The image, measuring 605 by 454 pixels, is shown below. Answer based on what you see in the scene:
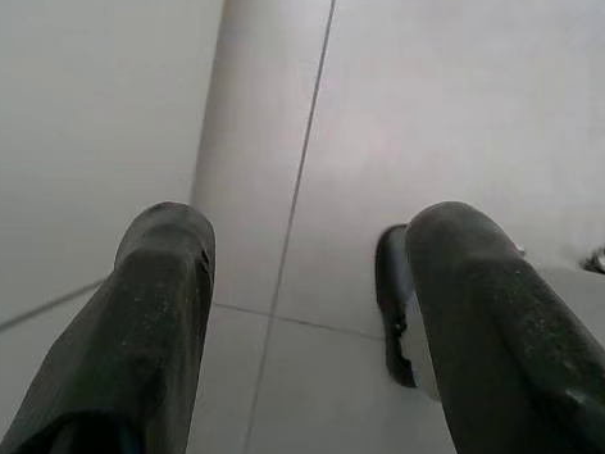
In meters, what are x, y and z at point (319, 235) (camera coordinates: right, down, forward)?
(0.021, 0.010, 0.647)

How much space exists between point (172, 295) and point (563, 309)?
0.051 m

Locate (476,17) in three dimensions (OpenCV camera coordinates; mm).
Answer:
(206, -249, 615)

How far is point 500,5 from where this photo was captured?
614 millimetres

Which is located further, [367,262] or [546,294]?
[367,262]

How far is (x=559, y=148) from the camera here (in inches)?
24.63

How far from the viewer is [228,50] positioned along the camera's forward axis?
621 millimetres

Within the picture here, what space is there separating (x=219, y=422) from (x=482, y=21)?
1.940 ft

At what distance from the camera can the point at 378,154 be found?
634 millimetres

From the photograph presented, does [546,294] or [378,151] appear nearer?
[546,294]

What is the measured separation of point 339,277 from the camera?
0.650 metres

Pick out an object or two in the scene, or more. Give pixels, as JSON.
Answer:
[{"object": "panel", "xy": [21, 87]}]

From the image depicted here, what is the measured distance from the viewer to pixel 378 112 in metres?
0.628

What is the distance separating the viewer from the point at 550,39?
0.616 meters

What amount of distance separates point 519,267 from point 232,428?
66.2 centimetres

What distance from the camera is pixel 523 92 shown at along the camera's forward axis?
2.040 ft

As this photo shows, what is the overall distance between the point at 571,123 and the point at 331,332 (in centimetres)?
38.0

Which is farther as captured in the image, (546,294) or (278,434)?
(278,434)
